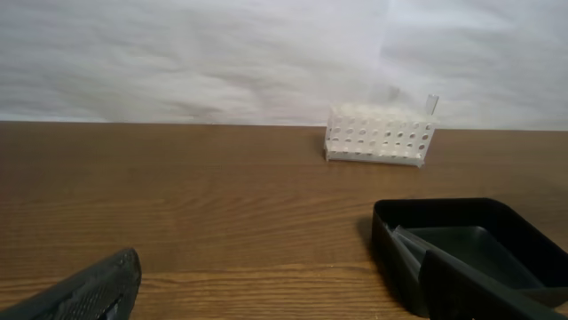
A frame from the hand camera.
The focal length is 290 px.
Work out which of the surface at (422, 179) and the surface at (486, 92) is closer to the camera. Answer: The nearer one is the surface at (422, 179).
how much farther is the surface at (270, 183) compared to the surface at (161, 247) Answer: 4.9 inches.
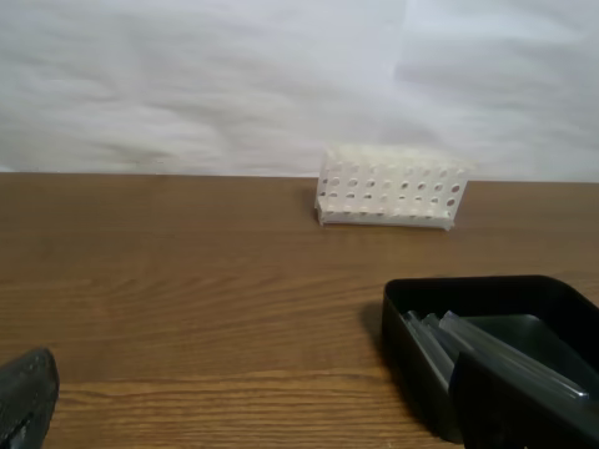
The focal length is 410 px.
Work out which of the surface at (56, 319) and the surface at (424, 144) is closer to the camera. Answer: The nearer one is the surface at (56, 319).
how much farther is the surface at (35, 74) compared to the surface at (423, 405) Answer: 7.9 inches.
